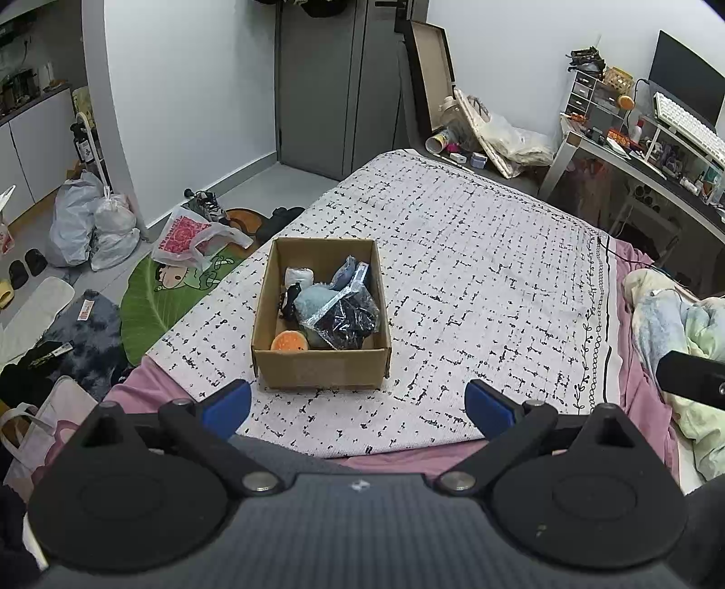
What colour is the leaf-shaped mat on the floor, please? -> Green
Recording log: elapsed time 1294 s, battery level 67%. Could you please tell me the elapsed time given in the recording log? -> The elapsed time in the log is 1294 s.
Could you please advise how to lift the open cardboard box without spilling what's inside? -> Keep it level, supporting the base
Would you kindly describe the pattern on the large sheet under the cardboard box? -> Small dark marks on white
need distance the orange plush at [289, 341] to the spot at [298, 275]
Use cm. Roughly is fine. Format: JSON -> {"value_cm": 11}
